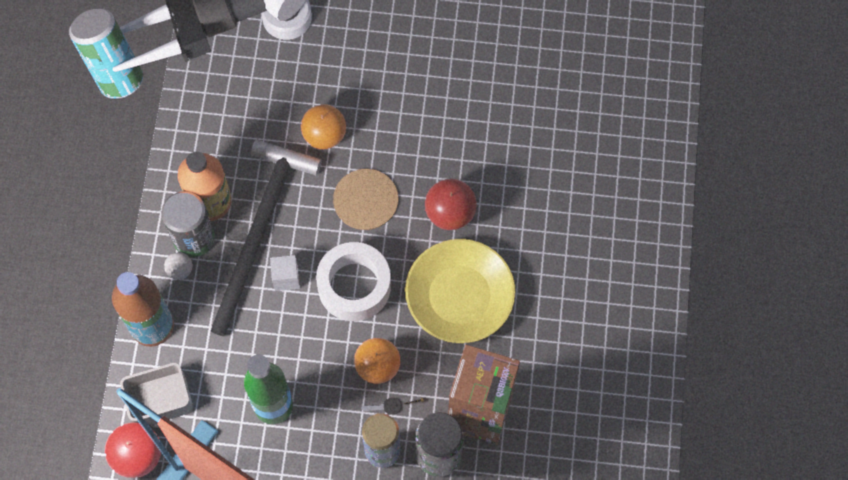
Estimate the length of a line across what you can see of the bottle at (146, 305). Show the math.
Physical span ≈ 6.6 cm
Edges: (122, 320), (161, 297)
Apparent span = √((161 - 122)² + (320 - 297)²) = 45 px
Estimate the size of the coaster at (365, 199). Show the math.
Physical span ≈ 10.2 cm
Edges: (333, 199), (397, 199)
Apparent span = 397 - 333 = 64 px
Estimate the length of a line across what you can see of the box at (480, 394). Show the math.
Physical span ≈ 8.1 cm
Edges: (453, 386), (509, 403)
Apparent span = √((509 - 453)² + (403 - 386)²) = 59 px
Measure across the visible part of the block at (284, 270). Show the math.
Physical span ≈ 5.2 cm
Edges: (283, 257), (286, 289)
Apparent span = √((286 - 283)² + (289 - 257)²) = 32 px
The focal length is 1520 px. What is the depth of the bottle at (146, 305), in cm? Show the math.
Distance from the camera = focal length × physical span / apparent span = 1520 × 6.6 / 45 = 222.9 cm
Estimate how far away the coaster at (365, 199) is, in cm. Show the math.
Distance from the camera = focal length × physical span / apparent span = 1520 × 10.2 / 64 = 242.2 cm
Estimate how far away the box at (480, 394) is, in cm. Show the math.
Distance from the camera = focal length × physical span / apparent span = 1520 × 8.1 / 59 = 208.7 cm
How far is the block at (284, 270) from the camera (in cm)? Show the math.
Distance from the camera = focal length × physical span / apparent span = 1520 × 5.2 / 32 = 247.0 cm
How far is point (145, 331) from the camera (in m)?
2.26
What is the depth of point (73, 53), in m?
3.35
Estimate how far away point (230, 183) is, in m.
2.43
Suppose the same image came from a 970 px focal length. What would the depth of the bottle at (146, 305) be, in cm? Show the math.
Distance from the camera = focal length × physical span / apparent span = 970 × 6.6 / 45 = 142.3 cm
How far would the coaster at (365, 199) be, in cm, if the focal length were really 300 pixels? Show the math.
Distance from the camera = focal length × physical span / apparent span = 300 × 10.2 / 64 = 47.8 cm
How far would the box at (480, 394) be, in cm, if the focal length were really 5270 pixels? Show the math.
Distance from the camera = focal length × physical span / apparent span = 5270 × 8.1 / 59 = 723.5 cm
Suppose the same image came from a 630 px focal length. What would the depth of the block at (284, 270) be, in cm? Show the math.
Distance from the camera = focal length × physical span / apparent span = 630 × 5.2 / 32 = 102.4 cm
